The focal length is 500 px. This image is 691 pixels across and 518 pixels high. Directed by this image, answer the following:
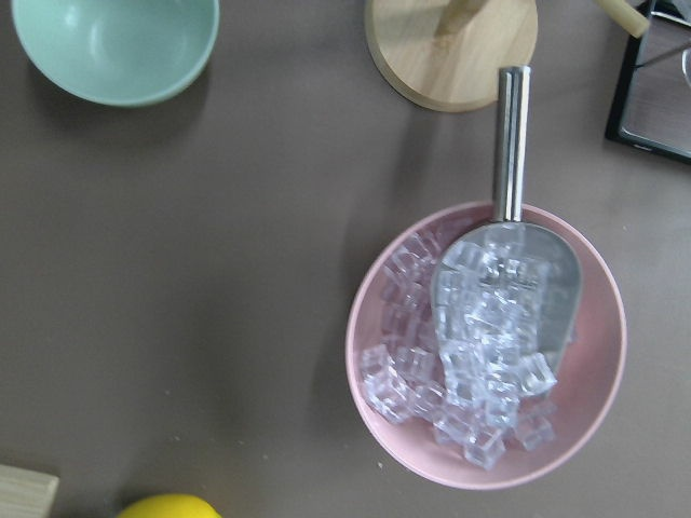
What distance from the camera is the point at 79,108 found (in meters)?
0.390

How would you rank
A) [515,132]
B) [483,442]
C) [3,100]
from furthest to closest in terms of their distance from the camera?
[3,100], [483,442], [515,132]

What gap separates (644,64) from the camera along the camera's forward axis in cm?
44.4

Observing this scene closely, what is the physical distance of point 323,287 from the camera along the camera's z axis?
1.374 ft

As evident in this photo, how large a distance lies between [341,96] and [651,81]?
11.09 inches

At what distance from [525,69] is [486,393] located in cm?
21.4

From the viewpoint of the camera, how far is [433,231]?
35.2cm

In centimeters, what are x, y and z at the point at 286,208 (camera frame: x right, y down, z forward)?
(-5.0, -4.0, 41.3)

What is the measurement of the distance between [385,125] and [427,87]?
0.149 feet

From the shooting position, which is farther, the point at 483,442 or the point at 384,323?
the point at 384,323

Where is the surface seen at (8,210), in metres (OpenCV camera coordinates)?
(-0.261, -0.036, 0.384)

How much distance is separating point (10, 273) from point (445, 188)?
1.167ft

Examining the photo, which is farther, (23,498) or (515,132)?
(23,498)

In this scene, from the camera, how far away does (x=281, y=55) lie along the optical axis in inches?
16.15

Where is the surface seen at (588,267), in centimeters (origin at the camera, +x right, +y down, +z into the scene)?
(17.5, 0.7, 36.1)

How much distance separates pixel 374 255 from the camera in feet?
1.391

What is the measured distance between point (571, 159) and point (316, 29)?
25.0 cm

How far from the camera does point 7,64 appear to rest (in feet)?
1.254

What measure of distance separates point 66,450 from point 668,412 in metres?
0.529

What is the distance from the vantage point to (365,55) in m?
0.420

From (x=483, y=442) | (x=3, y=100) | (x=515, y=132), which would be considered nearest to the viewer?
(x=515, y=132)

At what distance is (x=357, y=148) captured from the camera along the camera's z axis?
16.55 inches

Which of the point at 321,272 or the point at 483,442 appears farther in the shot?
the point at 321,272
